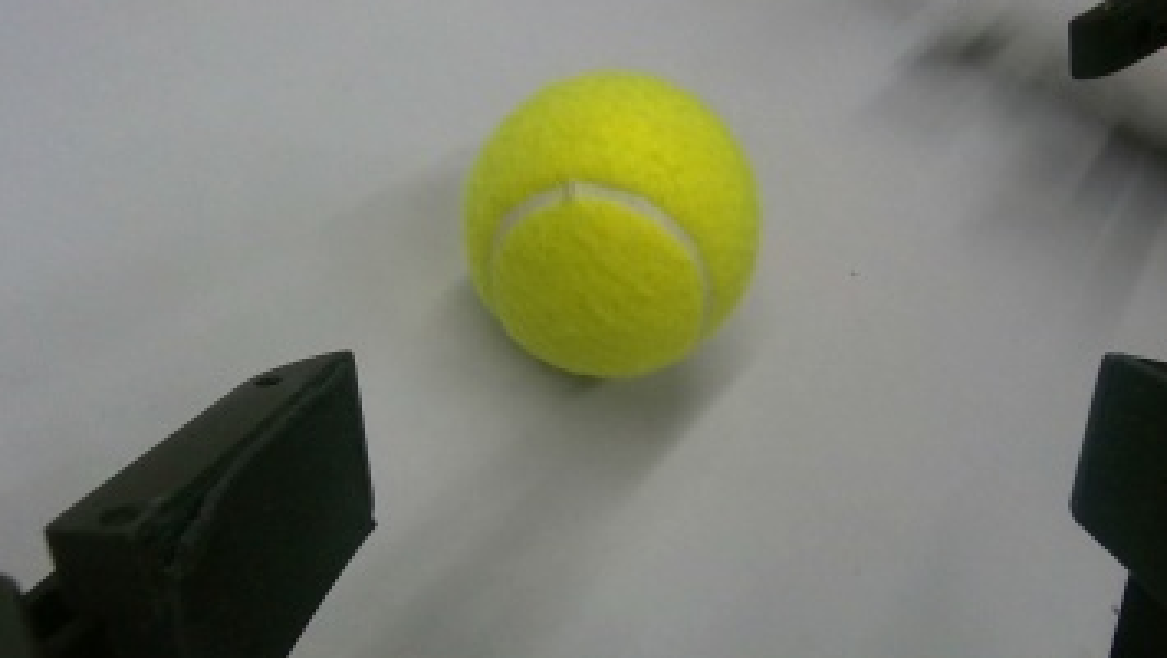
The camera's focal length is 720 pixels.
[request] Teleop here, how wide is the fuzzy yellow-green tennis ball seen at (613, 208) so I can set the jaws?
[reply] 59 millimetres
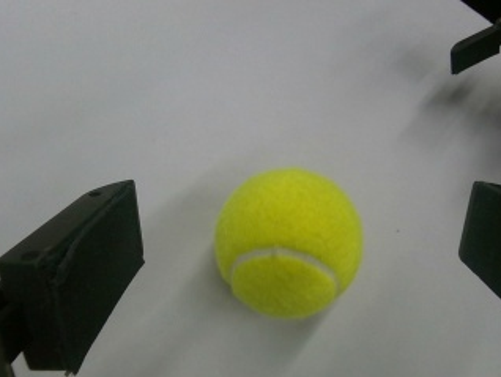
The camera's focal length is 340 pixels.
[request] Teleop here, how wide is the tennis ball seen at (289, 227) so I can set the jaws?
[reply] 61 millimetres
